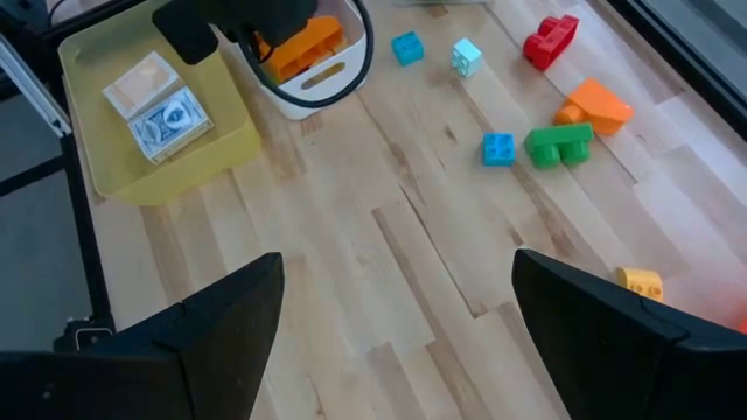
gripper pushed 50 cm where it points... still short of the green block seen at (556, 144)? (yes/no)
No.
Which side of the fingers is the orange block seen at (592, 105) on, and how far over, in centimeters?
Maybe 23.2 cm right.
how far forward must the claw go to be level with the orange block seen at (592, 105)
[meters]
The orange block seen at (592, 105) is 0.333 m ahead.
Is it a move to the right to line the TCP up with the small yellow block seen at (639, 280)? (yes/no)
Yes.
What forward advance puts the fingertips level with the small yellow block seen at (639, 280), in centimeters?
Something like 21.9 cm.
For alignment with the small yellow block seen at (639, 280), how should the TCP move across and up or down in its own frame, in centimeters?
The sideways and vertical offset from the gripper's axis to the small yellow block seen at (639, 280) is 24.7 cm right and 13.8 cm down.
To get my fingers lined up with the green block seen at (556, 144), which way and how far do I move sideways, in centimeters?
Roughly 18.8 cm right for the green block seen at (556, 144).
